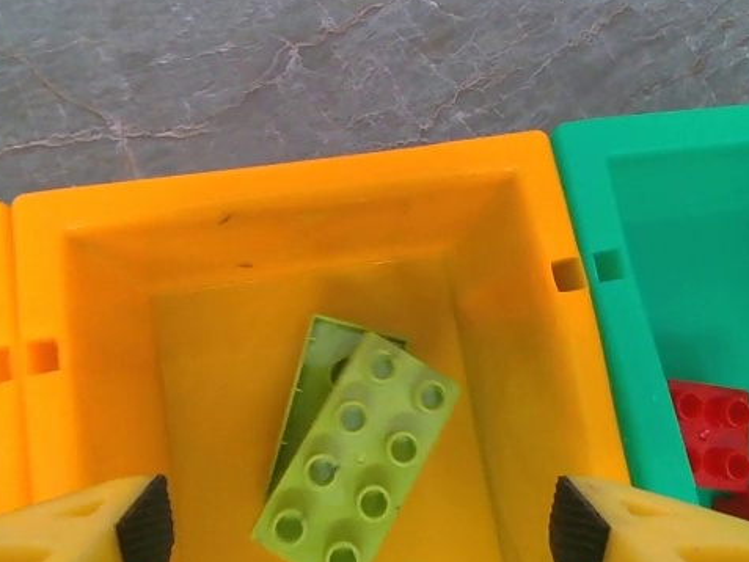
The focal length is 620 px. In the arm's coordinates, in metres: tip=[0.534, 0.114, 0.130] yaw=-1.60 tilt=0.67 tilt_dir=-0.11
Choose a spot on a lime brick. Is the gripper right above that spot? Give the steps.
Lime brick: at (354, 452)
Going straight down, the gripper lands at: (344, 462)
Gap right in the image: about 0.003 m
Gap up in the image: about 0.003 m
Image right, in the arm's axes = (cos(yaw), sin(yaw)) = (cos(-1.60), sin(-1.60)) = (-0.029, -1.000)
Image up, in the arm's axes = (-sin(yaw), cos(yaw)) = (1.000, -0.029)
Move = gap right * image right + gap up * image up = 0.003 * (-0.029, -1.000) + 0.003 * (1.000, -0.029) = (0.003, -0.003) m
Goal = tip + move = (0.534, 0.114) + (0.003, -0.003) = (0.537, 0.111) m
Length of the move = sqrt(0.003^2 + (-0.003)^2) = 0.004 m
Lined up (within 0.02 m)? 0.004 < 0.02, so yes
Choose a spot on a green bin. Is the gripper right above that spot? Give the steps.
Green bin: at (699, 131)
Going straight down, the gripper lands at: (344, 462)
Gap right in the image: about 0.083 m
Gap up in the image: about 0.079 m
Image right, in the arm's axes = (cos(yaw), sin(yaw)) = (cos(-1.60), sin(-1.60)) = (-0.029, -1.000)
Image up, in the arm's axes = (-sin(yaw), cos(yaw)) = (1.000, -0.029)
Move = gap right * image right + gap up * image up = 0.083 * (-0.029, -1.000) + 0.079 * (1.000, -0.029) = (0.077, -0.085) m
Goal = tip + move = (0.534, 0.114) + (0.077, -0.085) = (0.611, 0.029) m
Length of the move = sqrt(0.077^2 + (-0.085)^2) = 0.115 m
Lined up (within 0.02 m)? 0.115 >= 0.02, so no
